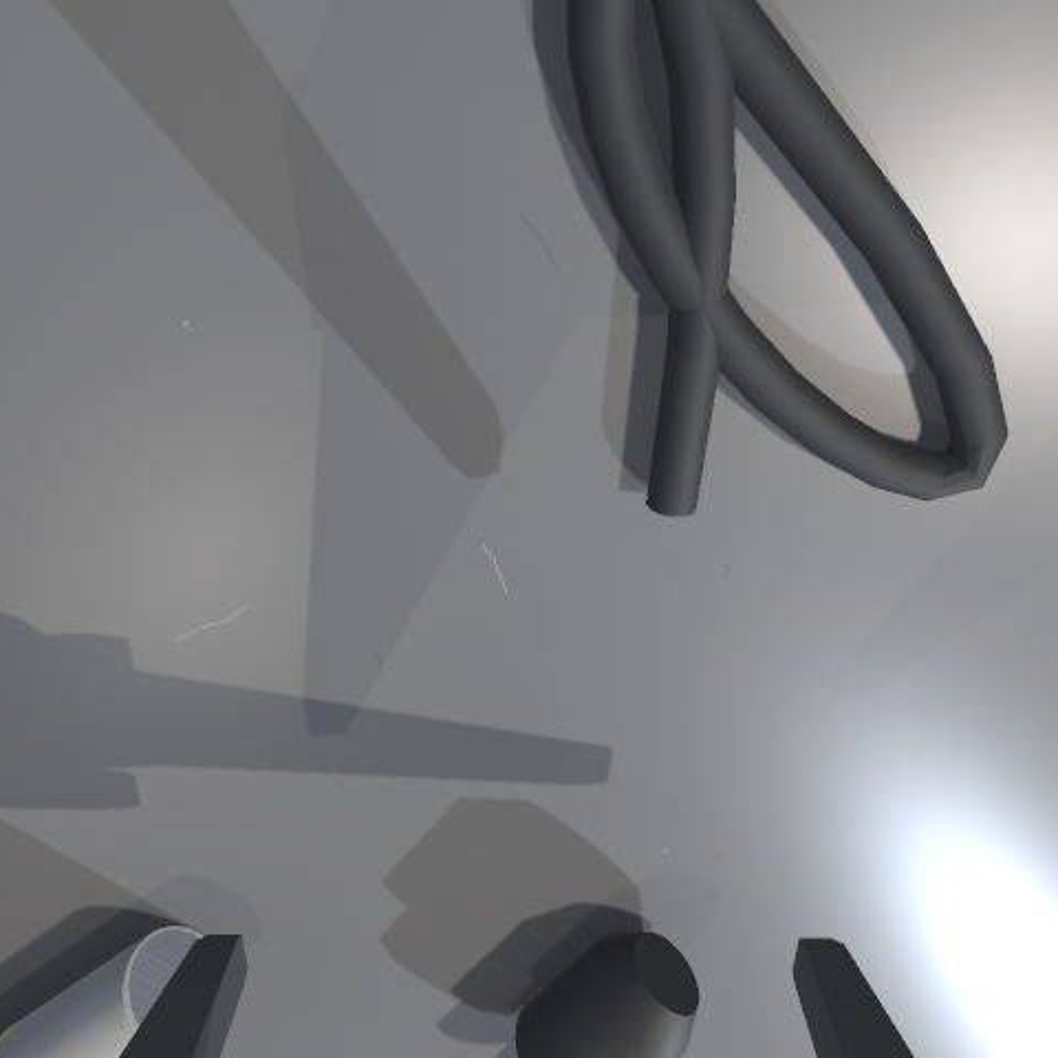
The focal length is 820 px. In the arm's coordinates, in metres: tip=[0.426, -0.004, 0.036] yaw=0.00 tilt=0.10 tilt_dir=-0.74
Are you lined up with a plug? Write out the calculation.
Plug: pixel (613, 1003)
Where the gripper would land: (509, 781)
Gap right in the picture ~ 0.016 m
Gap up in the picture ~ -0.035 m
Picture right, in the arm's axes = (cos(yaw), sin(yaw)) = (cos(0.00), sin(0.00)) = (1.000, 0.000)
Picture up, in the arm's axes = (-sin(yaw), cos(yaw)) = (0.000, 1.000)
Move = gap right * picture right + gap up * picture up = 0.016 * (1.000, 0.000) + (-0.035) * (0.000, 1.000) = (0.016, -0.035) m
Target = tip + move = (0.426, -0.004) + (0.016, -0.035) = (0.442, -0.039) m
Distance to move = sqrt(0.016**2 + (-0.035)**2) = 0.038 m
Lined up (within 0.02 m)? 0.038 >= 0.02, so no
